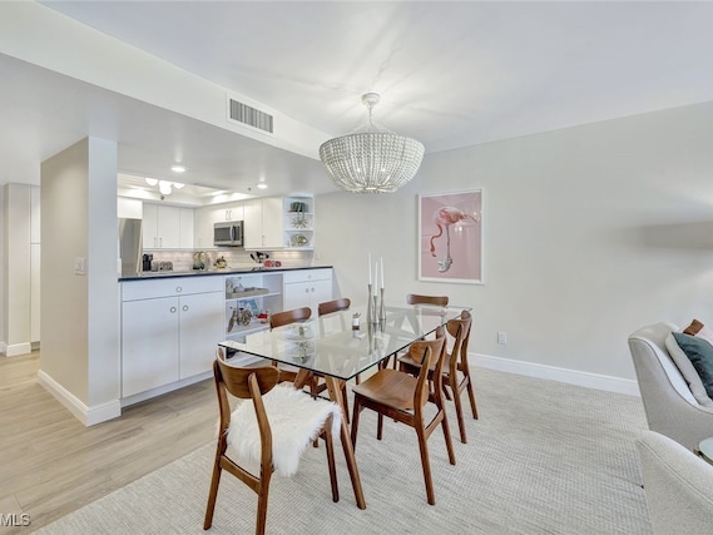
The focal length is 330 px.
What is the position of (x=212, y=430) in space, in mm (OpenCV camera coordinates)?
(-1055, 1189, 2348)

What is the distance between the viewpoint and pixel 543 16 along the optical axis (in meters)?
1.75

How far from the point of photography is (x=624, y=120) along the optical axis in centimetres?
292

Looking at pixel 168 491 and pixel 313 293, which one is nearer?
pixel 168 491

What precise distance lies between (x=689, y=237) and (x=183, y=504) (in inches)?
156

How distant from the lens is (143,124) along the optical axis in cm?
222

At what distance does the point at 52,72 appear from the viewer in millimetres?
1569

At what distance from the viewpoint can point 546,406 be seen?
273cm

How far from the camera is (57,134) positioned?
92.7 inches

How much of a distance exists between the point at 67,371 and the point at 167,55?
258cm

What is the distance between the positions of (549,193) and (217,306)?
3464mm

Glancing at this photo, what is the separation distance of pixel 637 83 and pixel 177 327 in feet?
13.6

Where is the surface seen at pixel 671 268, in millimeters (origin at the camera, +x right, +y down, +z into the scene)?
(2580, 11, 2792)

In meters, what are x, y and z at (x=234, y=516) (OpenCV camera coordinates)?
(-0.59, 1.20, 1.56)

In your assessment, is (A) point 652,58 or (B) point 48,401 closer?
(A) point 652,58

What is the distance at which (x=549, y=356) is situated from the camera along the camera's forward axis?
10.8ft

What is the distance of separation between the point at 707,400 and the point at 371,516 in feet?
5.77

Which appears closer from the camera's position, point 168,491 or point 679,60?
point 168,491

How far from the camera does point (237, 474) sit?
1403mm

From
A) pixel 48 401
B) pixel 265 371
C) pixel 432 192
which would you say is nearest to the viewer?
pixel 265 371

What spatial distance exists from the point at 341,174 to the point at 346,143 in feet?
0.67

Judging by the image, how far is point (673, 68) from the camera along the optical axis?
226 cm

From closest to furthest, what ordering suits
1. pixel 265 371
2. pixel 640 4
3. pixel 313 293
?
pixel 265 371 → pixel 640 4 → pixel 313 293
